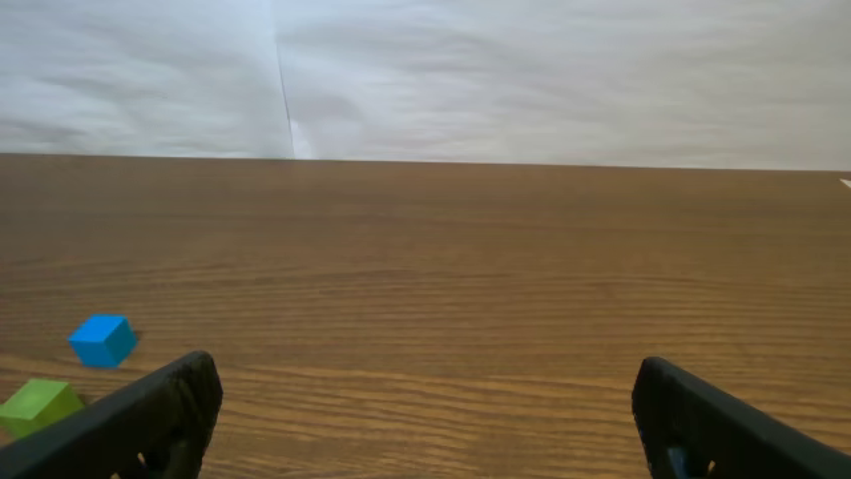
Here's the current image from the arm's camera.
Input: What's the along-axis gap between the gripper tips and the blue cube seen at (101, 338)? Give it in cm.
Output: The fingertips would come level with the blue cube seen at (101, 338) after a forward move of 16.2 cm.
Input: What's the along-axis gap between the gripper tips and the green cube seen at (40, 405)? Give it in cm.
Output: The fingertips would come level with the green cube seen at (40, 405) after a forward move of 10.4 cm.
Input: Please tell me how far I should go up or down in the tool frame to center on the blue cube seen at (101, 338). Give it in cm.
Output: In gripper coordinates, the vertical correction needed to align with the blue cube seen at (101, 338) is 13.1 cm down.
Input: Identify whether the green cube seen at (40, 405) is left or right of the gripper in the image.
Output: Relative to the end effector, the green cube seen at (40, 405) falls on the left.
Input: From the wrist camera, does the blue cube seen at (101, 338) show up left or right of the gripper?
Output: With the gripper as reference, the blue cube seen at (101, 338) sits to the left.
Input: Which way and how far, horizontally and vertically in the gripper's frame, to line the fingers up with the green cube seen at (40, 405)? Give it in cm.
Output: Aligning the claw with the green cube seen at (40, 405) in the gripper frame takes 23.1 cm left and 13.3 cm down.
